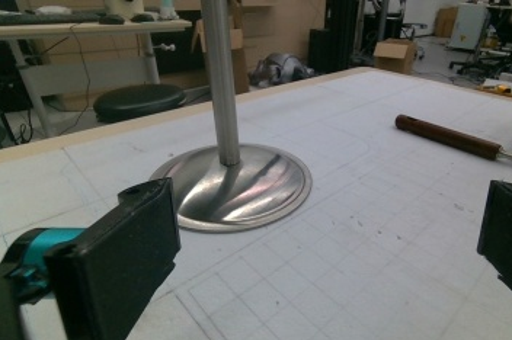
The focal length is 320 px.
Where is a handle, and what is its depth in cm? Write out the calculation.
Location: (470, 144)
Edges: (395, 119), (498, 153)
Size in pixels = √((498 - 395)² + (153 - 119)²) = 108 px
Physical size ≈ 12.4 cm
Depth = focal length × physical size / size in pixels = 320 × 12.4 / 108 = 36.7 cm
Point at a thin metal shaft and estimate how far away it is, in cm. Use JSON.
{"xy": [223, 125], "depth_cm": 26.7}
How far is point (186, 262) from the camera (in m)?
0.208
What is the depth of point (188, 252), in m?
0.216
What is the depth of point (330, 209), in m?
0.262
